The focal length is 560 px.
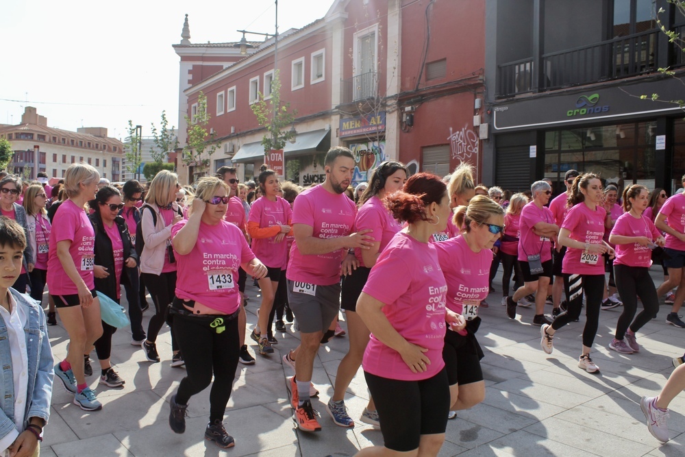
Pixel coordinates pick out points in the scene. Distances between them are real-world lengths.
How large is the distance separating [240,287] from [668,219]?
6202 millimetres

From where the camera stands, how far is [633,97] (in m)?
12.4

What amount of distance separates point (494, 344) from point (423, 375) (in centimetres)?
430

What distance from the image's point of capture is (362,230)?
13.3ft

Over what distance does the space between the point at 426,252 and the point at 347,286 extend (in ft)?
4.97

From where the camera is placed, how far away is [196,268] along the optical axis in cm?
380

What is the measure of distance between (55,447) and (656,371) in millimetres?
5429

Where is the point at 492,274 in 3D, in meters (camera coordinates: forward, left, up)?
(10.46, -2.78, -0.85)

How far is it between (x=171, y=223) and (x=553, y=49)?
518 inches

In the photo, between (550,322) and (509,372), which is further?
(550,322)

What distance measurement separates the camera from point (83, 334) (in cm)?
457

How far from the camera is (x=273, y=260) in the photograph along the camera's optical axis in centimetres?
652

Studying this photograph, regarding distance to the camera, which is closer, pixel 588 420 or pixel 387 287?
pixel 387 287

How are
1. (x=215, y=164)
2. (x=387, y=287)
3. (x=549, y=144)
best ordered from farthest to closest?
(x=215, y=164) → (x=549, y=144) → (x=387, y=287)

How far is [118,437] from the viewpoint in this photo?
3957 mm

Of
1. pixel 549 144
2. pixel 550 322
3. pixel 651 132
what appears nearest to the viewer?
pixel 550 322

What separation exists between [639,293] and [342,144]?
54.7 feet

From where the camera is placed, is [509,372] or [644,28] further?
[644,28]

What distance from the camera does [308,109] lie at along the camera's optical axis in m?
24.7

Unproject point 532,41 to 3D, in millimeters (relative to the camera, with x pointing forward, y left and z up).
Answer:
(15555, -5250, 5165)

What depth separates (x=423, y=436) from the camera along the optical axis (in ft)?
9.03

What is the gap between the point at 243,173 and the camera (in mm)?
30703

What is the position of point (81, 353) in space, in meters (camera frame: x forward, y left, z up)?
(4.54, 2.10, -1.01)
